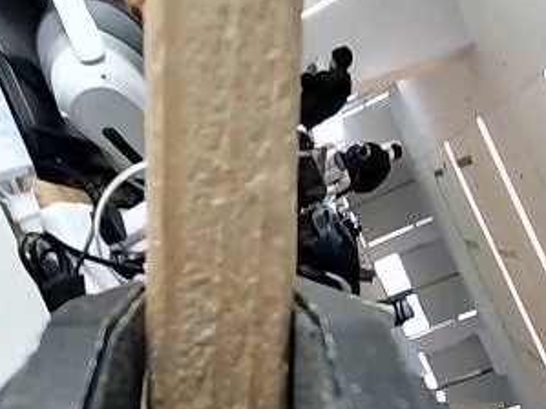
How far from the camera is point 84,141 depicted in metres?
0.571

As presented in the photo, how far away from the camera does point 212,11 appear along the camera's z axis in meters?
0.077

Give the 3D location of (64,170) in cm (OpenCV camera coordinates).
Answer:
(-20.0, -3.3, 52.0)

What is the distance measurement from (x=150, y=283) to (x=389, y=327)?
0.035 m

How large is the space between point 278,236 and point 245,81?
0.87 inches

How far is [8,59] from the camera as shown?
0.489 m

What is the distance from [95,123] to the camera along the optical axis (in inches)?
20.28

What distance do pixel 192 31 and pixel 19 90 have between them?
1.531 ft

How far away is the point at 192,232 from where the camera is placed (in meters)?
0.079

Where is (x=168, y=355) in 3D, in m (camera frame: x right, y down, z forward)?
(-0.015, 0.022, 0.079)

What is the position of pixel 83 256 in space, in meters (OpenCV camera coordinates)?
(-0.157, 0.043, 0.442)

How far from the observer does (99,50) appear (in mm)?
498

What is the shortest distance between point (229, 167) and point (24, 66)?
506mm

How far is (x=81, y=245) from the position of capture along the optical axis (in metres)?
0.457

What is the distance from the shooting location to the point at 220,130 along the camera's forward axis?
3.08 inches

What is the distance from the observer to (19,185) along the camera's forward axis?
42.1cm

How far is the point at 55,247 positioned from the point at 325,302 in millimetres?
385
